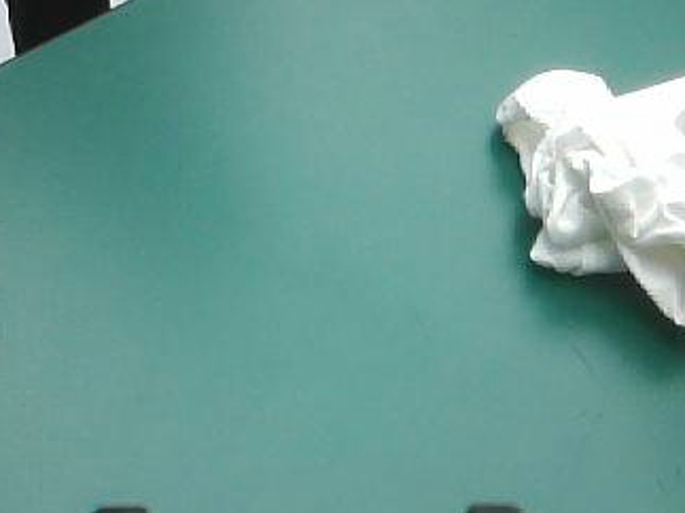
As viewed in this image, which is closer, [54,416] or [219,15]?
[54,416]

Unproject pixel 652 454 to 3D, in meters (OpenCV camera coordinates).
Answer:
(0.166, 0.107, 0.569)

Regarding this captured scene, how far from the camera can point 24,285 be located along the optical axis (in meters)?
0.60

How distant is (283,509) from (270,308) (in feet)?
0.41

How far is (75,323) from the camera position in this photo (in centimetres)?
59.0

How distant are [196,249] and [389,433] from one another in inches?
6.47

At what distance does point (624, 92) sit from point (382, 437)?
1.062ft

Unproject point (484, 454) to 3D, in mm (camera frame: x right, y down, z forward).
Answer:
(76, 106, 560)

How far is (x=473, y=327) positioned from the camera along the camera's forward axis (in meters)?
0.61

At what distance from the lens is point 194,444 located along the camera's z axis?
0.55 meters

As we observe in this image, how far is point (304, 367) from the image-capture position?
1.915 feet

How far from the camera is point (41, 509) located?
522mm

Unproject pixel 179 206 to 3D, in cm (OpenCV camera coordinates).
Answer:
(-10.1, -3.1, 64.6)

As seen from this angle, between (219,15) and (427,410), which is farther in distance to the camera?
(219,15)

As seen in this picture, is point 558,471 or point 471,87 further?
point 471,87

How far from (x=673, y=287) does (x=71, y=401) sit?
33.7 cm

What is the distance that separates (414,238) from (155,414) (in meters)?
0.19

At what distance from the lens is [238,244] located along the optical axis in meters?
0.63

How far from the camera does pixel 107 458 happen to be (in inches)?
21.33

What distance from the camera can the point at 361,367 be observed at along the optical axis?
587mm

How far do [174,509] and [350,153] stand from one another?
267 mm
